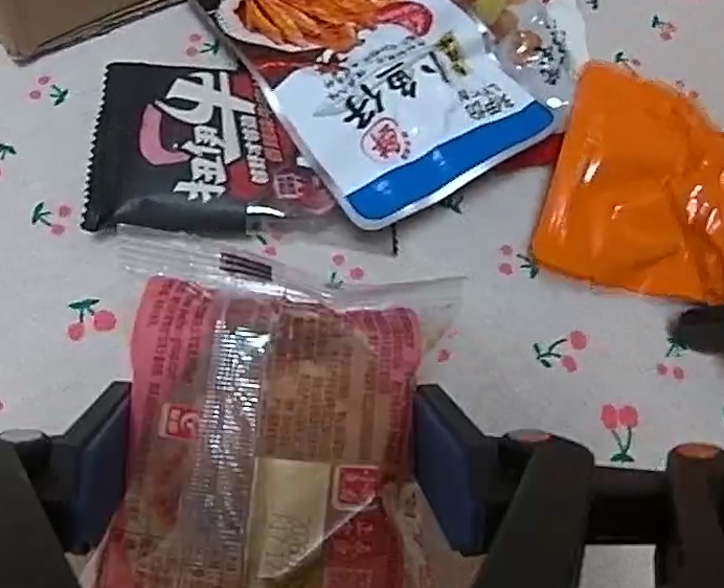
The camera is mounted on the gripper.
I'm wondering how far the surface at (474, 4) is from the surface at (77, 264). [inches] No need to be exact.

About 6 inches.

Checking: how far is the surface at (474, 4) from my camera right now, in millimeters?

242 millimeters.

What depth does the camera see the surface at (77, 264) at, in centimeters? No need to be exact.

Its depth is about 21 centimeters.

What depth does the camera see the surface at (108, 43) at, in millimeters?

240 millimeters, roughly.

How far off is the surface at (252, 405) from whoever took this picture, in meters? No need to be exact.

The camera is 0.13 meters from the surface at (252, 405).

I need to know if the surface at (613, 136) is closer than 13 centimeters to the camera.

No.

